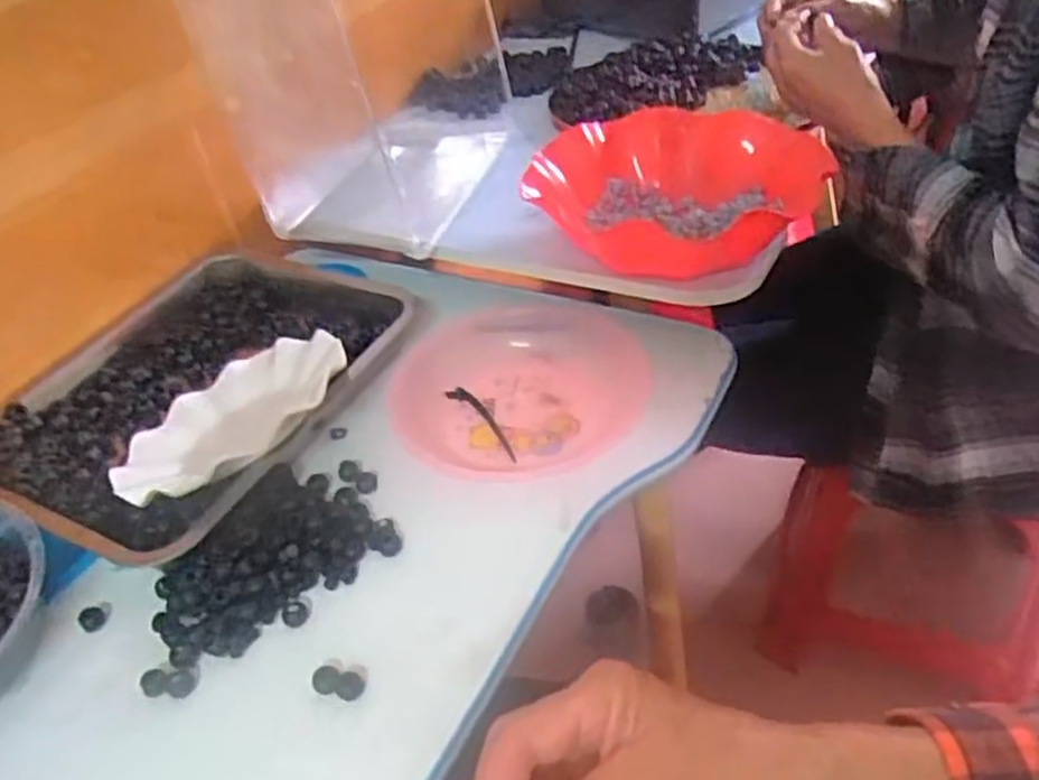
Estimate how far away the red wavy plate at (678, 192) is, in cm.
67.6
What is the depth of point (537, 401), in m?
0.639
